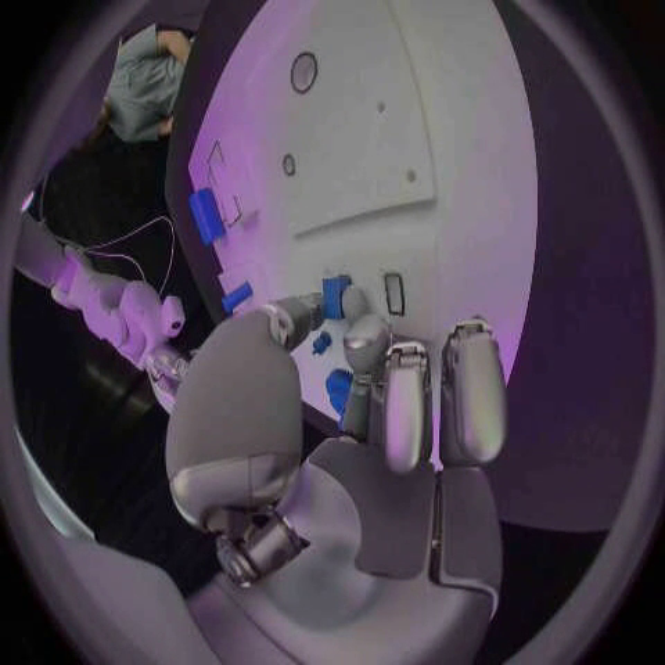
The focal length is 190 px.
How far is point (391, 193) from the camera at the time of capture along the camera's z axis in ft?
0.275

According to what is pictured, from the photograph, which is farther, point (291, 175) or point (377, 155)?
point (291, 175)

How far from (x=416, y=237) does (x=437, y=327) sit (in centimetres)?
4.6

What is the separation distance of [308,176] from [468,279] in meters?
0.110

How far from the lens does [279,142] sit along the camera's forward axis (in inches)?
4.18

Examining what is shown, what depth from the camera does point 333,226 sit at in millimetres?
123

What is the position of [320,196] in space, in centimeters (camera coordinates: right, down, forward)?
(-0.9, -7.1, 10.9)

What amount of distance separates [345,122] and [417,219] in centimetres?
5.8

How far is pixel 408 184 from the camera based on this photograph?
7.7 cm

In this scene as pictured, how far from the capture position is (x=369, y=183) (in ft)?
0.288

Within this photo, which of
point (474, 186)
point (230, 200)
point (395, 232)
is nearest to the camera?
point (474, 186)

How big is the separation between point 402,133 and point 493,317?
9.0 cm

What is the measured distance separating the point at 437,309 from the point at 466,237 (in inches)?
1.48

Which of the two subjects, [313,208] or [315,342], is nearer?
[313,208]

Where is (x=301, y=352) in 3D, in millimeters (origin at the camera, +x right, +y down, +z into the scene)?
(-43, 20, 242)

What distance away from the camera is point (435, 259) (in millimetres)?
89

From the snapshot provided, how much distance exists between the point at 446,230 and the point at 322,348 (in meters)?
0.134

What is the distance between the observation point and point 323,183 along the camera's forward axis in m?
0.104

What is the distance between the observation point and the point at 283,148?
0.107 meters

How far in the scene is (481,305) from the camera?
0.277ft

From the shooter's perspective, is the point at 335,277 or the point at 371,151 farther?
the point at 335,277

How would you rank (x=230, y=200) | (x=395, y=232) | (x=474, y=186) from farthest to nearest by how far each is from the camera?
(x=230, y=200), (x=395, y=232), (x=474, y=186)

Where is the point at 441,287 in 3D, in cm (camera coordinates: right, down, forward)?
(6.0, -2.1, 9.5)
